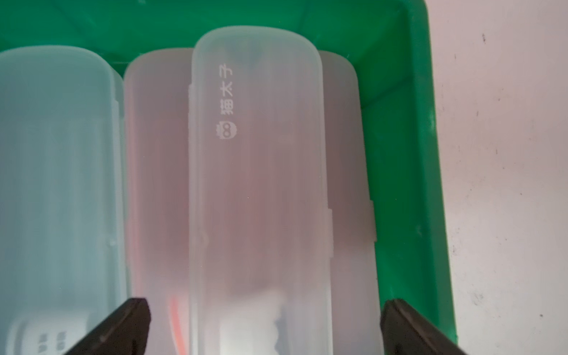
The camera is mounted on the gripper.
### So how far away from us is the spot at pixel [506, 320] in this picture?
~20.6cm.

### So how far away from us is the pencil case at [258, 165] in this picture?
~13.8cm.

### So how far away from us is the pink case at [157, 185] in this picture?
~14.3cm.

### So how far away from us is the spot at pixel [419, 333] in this picture?
~7.5cm.

### So how far away from us is the spot at pixel [21, 38] in this picture?
~13.2cm.

### So how far away from us is the spot at pixel [505, 194] in this picture?
~21.4cm.

### Has the spot at pixel [241, 35] got more than 6cm of space between it and the camera? True or false?
True.

### Calculate the distance from the spot at pixel [241, 35] to the pink case at [157, 185].
~9.6cm.

